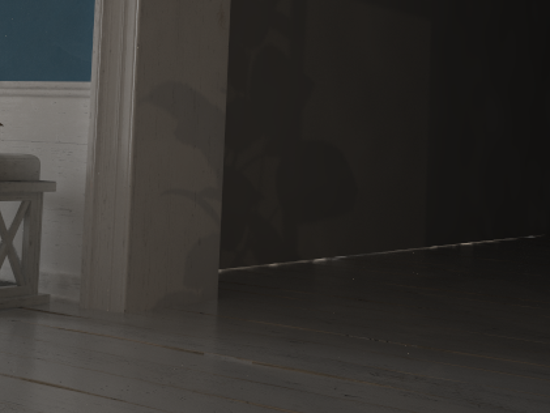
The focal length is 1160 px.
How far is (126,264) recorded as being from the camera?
301 cm

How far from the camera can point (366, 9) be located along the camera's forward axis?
16.3 ft

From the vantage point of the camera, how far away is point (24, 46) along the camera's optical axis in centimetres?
323

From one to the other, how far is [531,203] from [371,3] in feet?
7.30

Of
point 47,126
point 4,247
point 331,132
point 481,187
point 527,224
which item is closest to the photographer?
point 4,247

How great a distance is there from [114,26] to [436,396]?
4.40ft

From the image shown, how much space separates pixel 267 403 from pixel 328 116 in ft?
9.10

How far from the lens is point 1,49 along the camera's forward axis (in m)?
3.28

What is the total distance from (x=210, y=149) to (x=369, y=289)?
84cm

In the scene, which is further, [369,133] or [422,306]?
[369,133]

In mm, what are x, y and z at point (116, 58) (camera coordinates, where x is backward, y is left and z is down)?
(-3008, 416, -388)

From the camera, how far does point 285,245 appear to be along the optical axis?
452cm

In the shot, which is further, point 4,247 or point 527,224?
point 527,224

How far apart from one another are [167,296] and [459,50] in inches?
122

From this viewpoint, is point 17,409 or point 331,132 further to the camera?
point 331,132

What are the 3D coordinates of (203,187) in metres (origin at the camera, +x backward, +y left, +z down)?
(-3.27, 0.20, -0.05)

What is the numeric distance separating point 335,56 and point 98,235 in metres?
1.99

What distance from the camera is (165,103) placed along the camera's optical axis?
3095 millimetres

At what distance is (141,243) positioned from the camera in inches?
120

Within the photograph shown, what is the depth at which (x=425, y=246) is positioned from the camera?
5605 mm

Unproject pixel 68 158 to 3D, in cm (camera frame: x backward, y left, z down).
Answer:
(-314, 56, -13)

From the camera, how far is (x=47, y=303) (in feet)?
10.2

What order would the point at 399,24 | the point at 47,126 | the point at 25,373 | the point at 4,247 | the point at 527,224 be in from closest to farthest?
the point at 25,373
the point at 4,247
the point at 47,126
the point at 399,24
the point at 527,224
